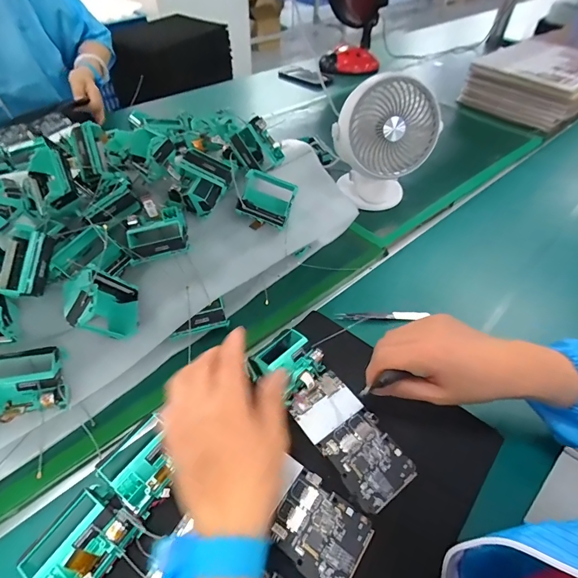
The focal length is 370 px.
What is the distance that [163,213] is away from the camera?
1.429 feet

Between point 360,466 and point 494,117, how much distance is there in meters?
1.074

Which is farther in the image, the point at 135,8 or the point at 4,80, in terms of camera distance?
the point at 135,8

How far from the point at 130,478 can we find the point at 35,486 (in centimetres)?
10.4

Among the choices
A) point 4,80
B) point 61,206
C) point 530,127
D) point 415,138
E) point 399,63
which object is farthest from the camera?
point 399,63

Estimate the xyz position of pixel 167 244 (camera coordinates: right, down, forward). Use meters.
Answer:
(-0.141, -0.052, 0.427)

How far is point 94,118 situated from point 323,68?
714mm

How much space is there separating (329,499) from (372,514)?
3.9 centimetres

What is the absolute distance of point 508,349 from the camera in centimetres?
31.7

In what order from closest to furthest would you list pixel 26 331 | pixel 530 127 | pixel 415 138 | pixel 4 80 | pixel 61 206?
pixel 26 331
pixel 61 206
pixel 415 138
pixel 4 80
pixel 530 127

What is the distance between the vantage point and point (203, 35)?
4.394ft

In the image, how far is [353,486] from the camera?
1.110 feet

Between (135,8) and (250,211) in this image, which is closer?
(250,211)

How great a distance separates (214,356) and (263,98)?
1.172m

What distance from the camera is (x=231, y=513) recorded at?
22.9 cm

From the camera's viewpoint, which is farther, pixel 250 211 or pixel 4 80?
pixel 4 80

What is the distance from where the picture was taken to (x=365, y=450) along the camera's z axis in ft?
1.179

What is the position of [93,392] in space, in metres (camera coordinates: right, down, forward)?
(-0.201, 0.106, 0.380)

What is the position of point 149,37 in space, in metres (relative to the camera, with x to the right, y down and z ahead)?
(-0.533, -0.962, 1.410)

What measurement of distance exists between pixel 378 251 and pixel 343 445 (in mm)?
306

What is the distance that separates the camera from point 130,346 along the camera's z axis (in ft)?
1.320

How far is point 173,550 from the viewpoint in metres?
0.220

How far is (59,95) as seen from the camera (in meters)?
0.858
